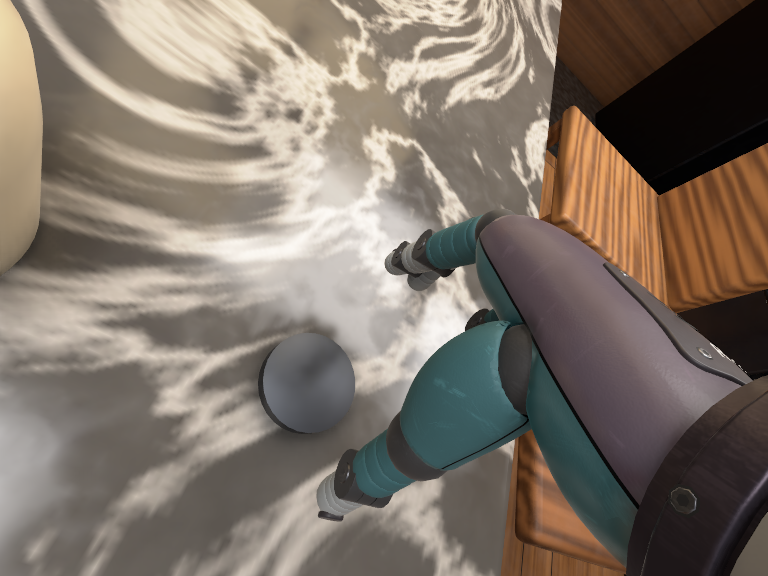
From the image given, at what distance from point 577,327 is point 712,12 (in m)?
3.451

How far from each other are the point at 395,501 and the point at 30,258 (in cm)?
22.7

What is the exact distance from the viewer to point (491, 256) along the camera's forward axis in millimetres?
119

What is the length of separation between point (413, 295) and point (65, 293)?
208 mm

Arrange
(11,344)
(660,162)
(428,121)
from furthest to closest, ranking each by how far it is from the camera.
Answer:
(660,162)
(428,121)
(11,344)

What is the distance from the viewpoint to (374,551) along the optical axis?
22.4cm

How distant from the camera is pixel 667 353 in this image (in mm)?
76

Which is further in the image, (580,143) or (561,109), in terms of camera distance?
(561,109)

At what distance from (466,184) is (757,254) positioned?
1.089 meters

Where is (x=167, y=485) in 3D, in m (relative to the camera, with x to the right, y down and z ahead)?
(-0.098, 0.090, 0.183)

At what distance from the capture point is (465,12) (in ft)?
1.733

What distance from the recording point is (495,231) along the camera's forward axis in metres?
0.126

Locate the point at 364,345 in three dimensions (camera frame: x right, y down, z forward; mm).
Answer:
(-13, 38, 267)

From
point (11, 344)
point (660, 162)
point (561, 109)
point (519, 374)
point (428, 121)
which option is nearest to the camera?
point (519, 374)

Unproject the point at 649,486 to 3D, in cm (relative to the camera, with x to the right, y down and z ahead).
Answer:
(4.1, 3.1, 6.2)

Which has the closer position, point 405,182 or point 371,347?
point 371,347

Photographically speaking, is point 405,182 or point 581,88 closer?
point 405,182

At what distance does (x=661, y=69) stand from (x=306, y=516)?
10.606ft

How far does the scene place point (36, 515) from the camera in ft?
0.516

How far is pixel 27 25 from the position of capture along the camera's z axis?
219 millimetres

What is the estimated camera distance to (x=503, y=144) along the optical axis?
46.2cm

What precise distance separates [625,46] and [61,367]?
11.348ft

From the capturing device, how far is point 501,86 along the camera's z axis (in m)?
0.511
